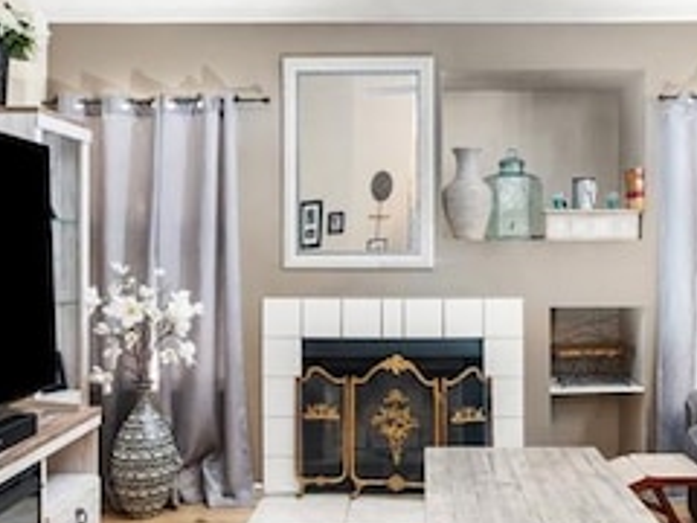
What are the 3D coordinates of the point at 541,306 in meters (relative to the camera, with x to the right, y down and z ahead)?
(1.05, 0.24, 4.08)

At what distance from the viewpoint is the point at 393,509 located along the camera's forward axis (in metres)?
3.79

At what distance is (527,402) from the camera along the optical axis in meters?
4.11

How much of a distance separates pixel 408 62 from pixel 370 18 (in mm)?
299

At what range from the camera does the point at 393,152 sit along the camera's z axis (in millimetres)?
4214

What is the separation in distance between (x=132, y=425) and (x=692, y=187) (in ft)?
10.0

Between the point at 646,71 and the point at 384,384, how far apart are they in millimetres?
2160

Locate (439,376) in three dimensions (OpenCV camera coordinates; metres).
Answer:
(0.49, 0.60, 4.00)

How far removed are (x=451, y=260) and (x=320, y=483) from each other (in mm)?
1356

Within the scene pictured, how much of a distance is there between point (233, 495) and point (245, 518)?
9.6 inches

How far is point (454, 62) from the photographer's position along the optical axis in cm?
408

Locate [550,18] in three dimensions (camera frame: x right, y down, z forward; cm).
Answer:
(108, -128, 401)

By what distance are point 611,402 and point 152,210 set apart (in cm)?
269

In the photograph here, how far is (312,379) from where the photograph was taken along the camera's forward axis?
4069 millimetres

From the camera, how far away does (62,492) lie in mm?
2867

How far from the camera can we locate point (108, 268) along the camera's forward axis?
4106 mm

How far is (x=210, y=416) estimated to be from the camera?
406cm

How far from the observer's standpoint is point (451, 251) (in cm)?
412
